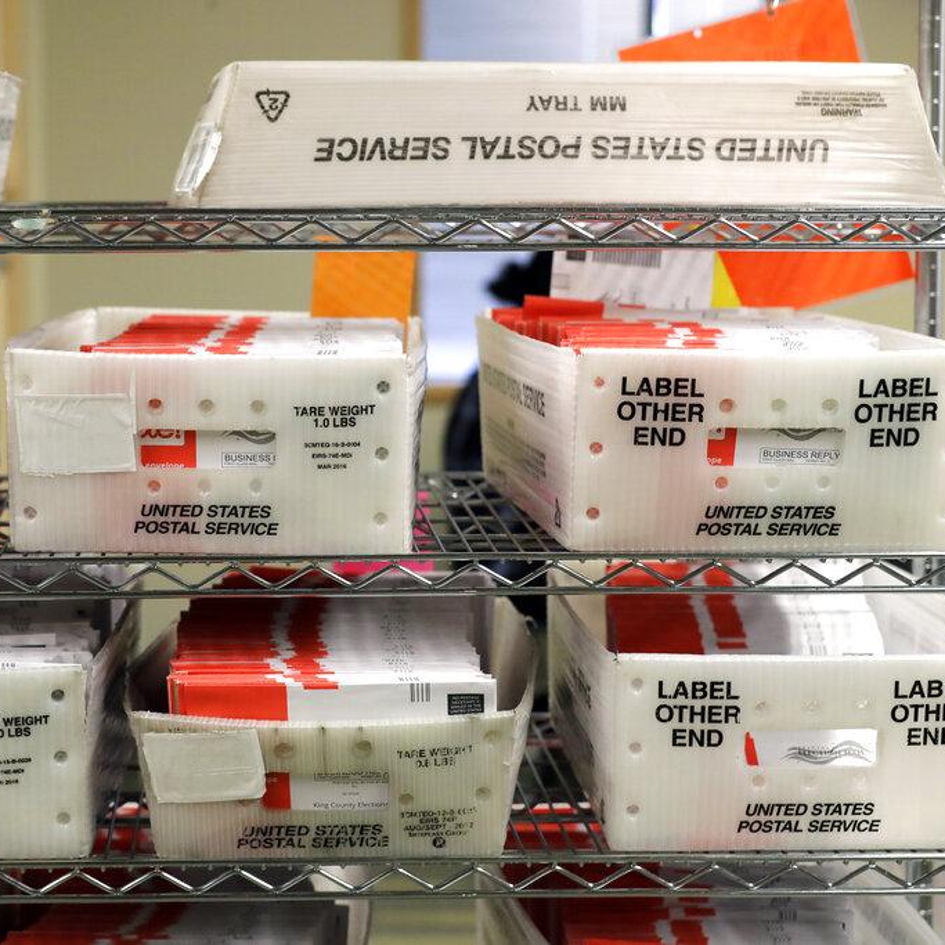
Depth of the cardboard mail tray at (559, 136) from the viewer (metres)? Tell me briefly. 1.55 metres, roughly.
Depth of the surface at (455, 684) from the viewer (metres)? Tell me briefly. 1.53 metres, roughly.
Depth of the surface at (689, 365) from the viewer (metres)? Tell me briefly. 1.52 metres, roughly.
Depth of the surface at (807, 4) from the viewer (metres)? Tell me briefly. 1.73 metres, roughly.
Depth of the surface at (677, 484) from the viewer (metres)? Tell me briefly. 1.54 metres, roughly.
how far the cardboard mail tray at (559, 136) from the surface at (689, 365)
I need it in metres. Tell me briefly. ~0.20 metres
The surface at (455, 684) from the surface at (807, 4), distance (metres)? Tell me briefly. About 0.67 metres.
